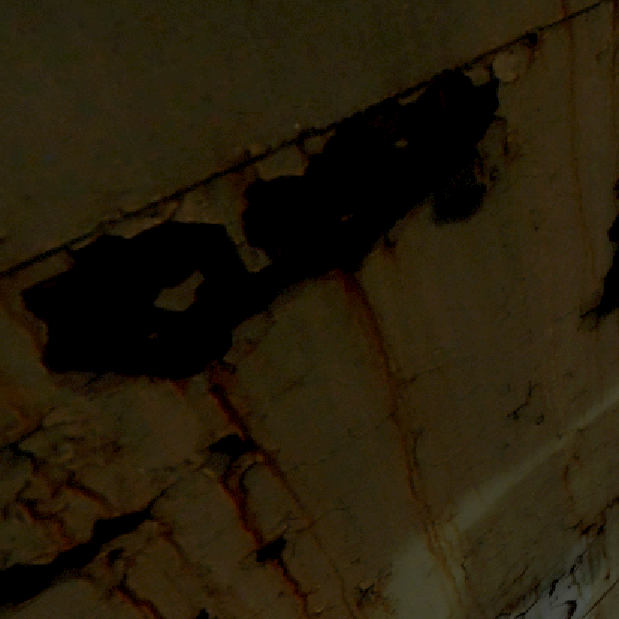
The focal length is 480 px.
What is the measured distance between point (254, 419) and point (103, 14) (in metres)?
0.54

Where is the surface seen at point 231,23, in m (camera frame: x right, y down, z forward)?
(-0.09, -0.34, 0.57)

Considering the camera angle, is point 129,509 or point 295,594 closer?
point 129,509

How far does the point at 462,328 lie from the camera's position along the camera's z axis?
0.87 m

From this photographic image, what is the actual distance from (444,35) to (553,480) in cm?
104

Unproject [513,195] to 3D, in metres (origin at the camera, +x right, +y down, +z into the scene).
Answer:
(0.37, -0.21, 0.84)

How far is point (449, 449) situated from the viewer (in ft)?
3.11

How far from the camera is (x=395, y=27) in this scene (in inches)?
25.9

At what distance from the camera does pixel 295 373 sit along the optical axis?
739 mm

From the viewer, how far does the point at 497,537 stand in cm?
111

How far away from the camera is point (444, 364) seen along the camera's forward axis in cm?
88

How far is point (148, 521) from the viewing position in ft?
2.29

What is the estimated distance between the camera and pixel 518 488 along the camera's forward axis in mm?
1094

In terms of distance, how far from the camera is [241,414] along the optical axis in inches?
28.2

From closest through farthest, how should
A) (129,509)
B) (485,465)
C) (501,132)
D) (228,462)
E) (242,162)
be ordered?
(242,162)
(129,509)
(228,462)
(501,132)
(485,465)

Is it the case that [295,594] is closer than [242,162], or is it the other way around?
[242,162]

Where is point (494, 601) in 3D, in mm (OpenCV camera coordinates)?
(468, 734, 1180)

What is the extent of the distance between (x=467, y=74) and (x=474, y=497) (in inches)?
33.1

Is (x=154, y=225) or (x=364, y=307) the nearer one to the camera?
(x=154, y=225)

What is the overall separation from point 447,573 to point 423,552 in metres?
0.12

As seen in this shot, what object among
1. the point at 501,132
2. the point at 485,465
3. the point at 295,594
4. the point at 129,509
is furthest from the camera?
the point at 485,465

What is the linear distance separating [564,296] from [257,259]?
691 mm

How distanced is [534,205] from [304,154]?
19.0 inches
